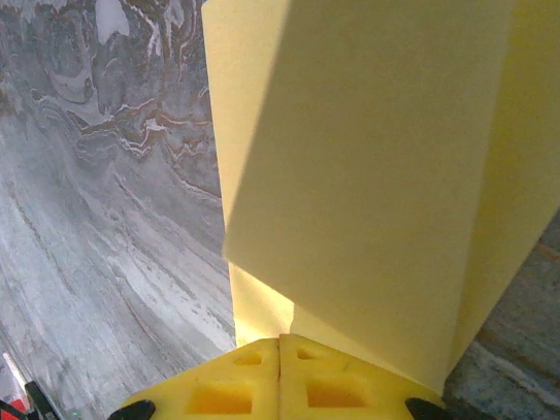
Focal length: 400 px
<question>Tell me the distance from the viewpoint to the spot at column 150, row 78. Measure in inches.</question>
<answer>4.3 in</answer>
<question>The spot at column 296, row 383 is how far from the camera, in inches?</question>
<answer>2.7 in</answer>
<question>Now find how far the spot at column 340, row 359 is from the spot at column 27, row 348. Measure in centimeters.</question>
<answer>45.7 cm</answer>
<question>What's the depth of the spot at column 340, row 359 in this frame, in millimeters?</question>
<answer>78 mm</answer>
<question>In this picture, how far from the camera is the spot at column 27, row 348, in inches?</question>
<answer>16.6 in</answer>
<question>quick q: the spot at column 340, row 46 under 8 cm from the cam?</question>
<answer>yes</answer>
